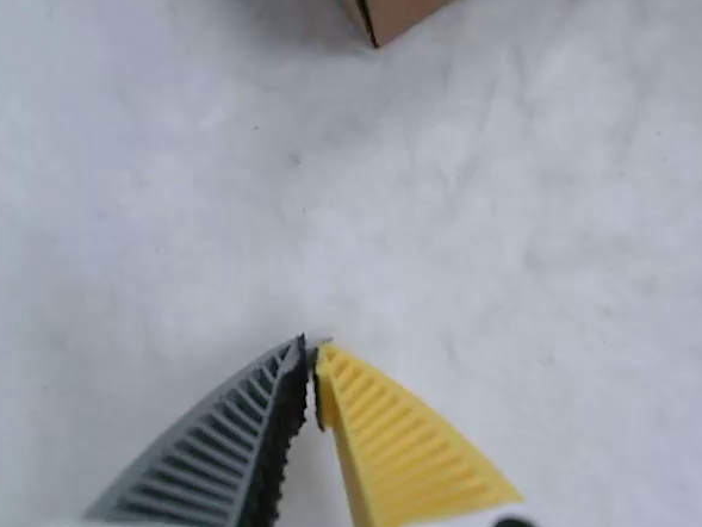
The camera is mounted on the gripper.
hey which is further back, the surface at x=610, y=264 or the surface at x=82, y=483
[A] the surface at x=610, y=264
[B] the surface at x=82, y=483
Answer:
[B] the surface at x=82, y=483
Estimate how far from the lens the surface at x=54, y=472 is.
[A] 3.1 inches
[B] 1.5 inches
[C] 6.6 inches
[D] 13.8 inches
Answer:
[C] 6.6 inches
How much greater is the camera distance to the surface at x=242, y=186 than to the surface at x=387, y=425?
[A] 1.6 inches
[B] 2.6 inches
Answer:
[B] 2.6 inches
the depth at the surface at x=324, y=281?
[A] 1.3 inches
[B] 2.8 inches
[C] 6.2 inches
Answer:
[C] 6.2 inches
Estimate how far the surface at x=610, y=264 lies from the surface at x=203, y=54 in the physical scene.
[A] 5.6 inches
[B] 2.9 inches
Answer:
[A] 5.6 inches
